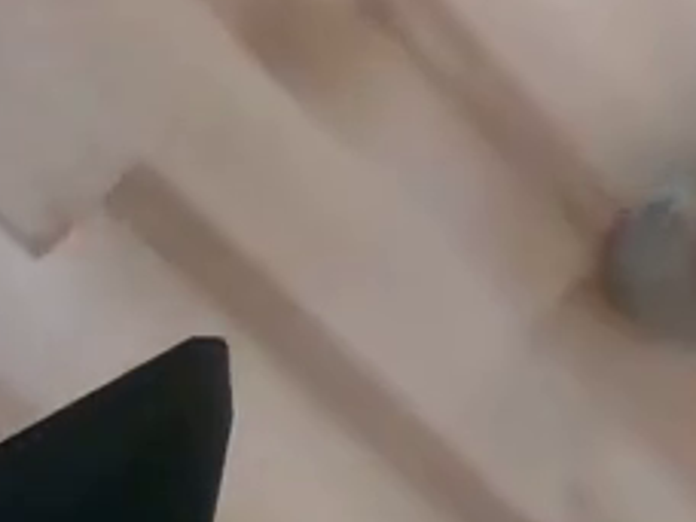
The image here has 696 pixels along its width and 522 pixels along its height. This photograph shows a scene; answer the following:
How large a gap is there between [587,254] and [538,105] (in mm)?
53

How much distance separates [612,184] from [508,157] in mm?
38

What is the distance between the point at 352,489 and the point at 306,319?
5.8 cm

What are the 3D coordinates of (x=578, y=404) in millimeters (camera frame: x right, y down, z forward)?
(79, 49, 334)

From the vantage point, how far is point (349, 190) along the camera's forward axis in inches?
12.47

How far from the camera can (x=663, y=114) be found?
330 mm

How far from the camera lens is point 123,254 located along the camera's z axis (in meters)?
0.308

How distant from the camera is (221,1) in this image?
306 millimetres

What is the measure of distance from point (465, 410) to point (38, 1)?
182mm

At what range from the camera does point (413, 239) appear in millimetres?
321

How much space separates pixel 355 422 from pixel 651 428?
104 millimetres

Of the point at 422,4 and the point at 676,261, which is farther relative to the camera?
the point at 422,4

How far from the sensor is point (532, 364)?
1.085 feet

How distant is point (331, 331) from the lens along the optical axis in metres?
0.320

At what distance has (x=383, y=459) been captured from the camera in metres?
0.326

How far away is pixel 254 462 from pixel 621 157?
0.156m

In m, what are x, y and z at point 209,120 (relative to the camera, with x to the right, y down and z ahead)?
(-0.041, -0.043, 0.309)

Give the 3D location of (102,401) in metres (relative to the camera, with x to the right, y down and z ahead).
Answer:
(-0.021, 0.012, 0.091)

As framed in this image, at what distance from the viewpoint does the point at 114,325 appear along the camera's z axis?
310mm

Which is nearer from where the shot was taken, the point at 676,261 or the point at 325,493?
the point at 676,261
